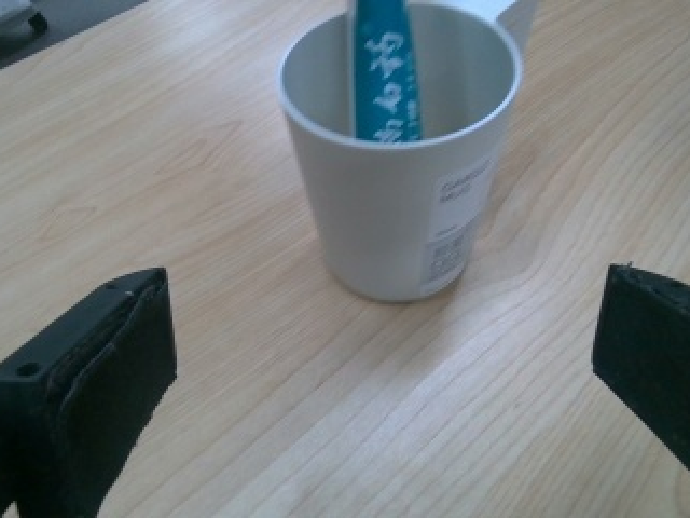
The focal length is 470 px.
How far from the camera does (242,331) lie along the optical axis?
20.8 cm

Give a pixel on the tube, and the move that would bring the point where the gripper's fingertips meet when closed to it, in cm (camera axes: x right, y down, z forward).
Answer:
(380,70), offset (0.4, -6.6, 3.1)

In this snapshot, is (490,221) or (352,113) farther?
(490,221)

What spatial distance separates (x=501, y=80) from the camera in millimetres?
153

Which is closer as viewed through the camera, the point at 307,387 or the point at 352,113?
the point at 352,113

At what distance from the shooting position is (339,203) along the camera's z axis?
0.16 meters

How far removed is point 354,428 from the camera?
0.18m

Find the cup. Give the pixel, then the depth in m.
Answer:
(402, 162), 0.130 m

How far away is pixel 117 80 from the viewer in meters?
0.32

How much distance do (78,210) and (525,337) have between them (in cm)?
23.9

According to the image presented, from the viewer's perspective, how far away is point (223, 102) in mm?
300

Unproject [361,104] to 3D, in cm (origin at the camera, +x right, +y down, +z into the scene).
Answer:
(0.5, -5.1, 15.3)

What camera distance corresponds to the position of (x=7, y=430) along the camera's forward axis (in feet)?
0.19

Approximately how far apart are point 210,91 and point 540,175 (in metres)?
0.21

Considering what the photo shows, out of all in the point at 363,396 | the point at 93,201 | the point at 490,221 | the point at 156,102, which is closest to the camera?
the point at 363,396

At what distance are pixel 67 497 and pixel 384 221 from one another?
11.6cm

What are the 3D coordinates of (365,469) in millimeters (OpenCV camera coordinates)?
(7, 78, 172)

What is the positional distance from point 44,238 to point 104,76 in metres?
0.14

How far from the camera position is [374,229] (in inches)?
6.36
